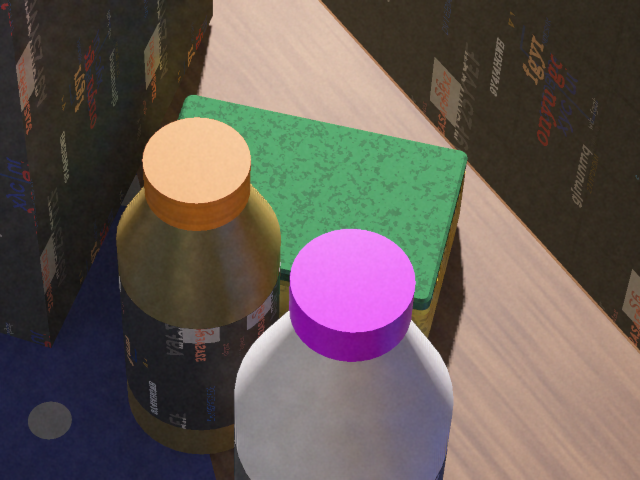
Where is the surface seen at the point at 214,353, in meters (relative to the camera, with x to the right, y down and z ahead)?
(-0.031, 0.033, 0.657)

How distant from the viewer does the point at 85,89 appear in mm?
680

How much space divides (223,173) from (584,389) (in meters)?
0.17

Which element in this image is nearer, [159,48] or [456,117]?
[159,48]

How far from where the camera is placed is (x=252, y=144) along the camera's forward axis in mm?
733

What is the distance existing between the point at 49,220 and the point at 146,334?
5.2 cm

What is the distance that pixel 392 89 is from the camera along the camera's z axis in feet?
2.61

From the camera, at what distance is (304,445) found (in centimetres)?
55.6

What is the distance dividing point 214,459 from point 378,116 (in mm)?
150

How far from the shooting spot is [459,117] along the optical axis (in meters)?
1.19

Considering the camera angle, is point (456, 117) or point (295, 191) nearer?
point (295, 191)

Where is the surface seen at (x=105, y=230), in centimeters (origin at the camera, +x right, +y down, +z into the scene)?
(-7.2, -0.3, 74.9)

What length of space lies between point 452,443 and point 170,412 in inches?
3.65

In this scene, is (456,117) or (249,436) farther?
(456,117)

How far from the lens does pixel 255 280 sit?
0.64 metres

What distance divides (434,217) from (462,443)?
7.3 cm

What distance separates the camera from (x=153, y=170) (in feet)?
2.02

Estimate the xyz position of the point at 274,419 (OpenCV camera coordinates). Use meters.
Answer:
(-0.011, 0.045, 0.558)

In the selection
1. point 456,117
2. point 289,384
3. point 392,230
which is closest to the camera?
point 289,384

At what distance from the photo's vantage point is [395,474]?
56.1 centimetres

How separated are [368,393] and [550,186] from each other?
1.983ft

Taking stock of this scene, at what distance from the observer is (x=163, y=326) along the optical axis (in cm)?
64.8

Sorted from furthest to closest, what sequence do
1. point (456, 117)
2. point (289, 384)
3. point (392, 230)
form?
point (456, 117), point (392, 230), point (289, 384)
